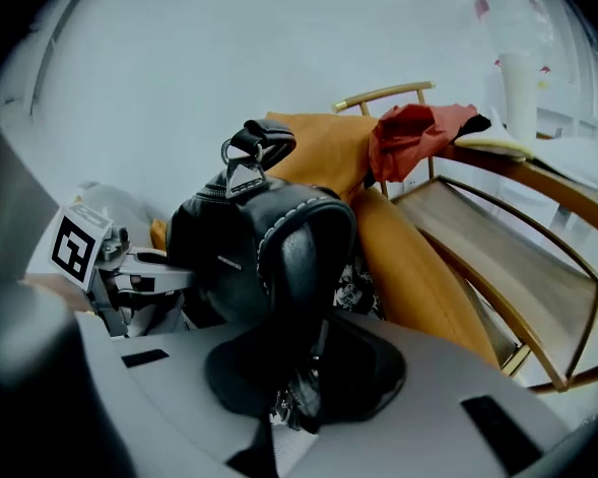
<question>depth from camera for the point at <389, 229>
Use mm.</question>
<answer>Around 247 millimetres</answer>
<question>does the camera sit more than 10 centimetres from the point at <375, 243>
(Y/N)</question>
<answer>Y</answer>
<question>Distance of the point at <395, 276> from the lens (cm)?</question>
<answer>Around 19.2 centimetres</answer>
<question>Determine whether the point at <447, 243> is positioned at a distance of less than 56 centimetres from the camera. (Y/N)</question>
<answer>Y</answer>
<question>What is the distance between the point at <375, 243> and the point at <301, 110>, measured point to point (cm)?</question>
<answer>Around 48.4 centimetres</answer>
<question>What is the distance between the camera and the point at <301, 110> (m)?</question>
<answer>Around 0.416 metres</answer>
